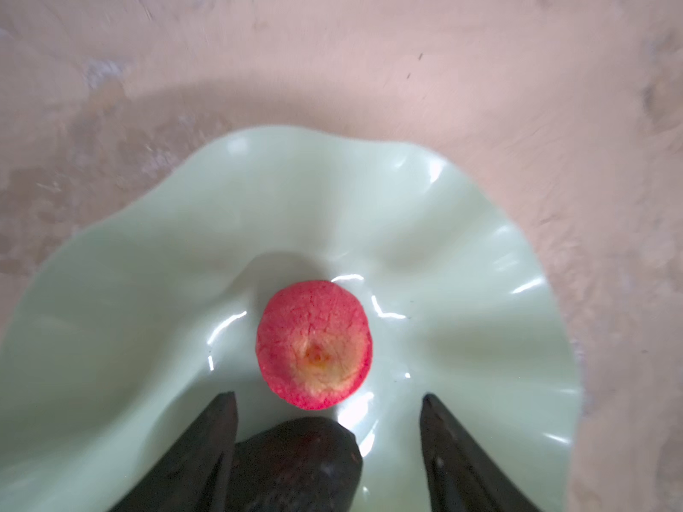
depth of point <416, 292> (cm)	17.1
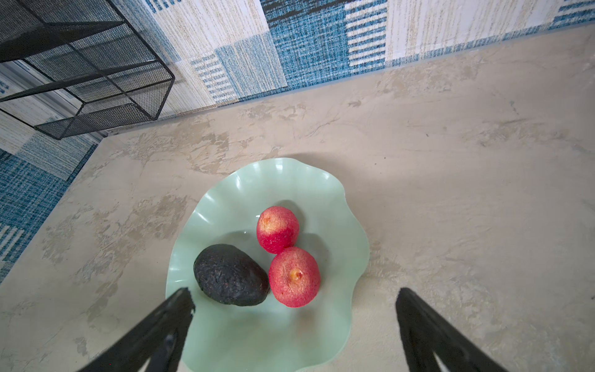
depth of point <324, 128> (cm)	37.1
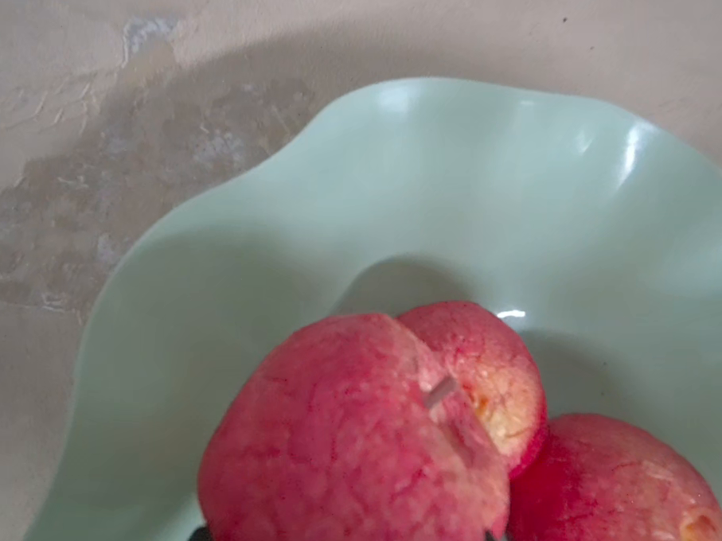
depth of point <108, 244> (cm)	17.9
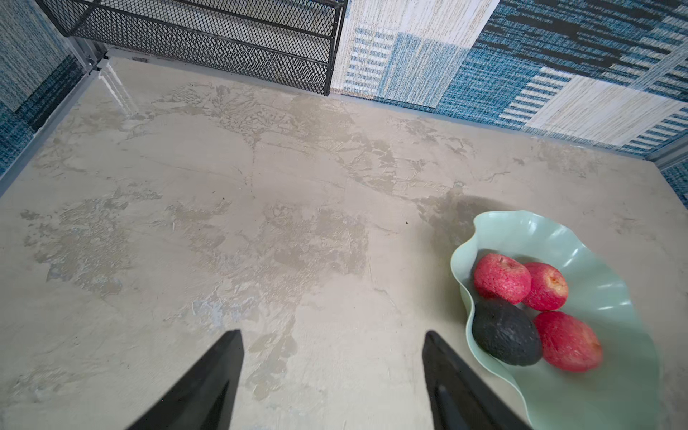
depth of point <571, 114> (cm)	50.0
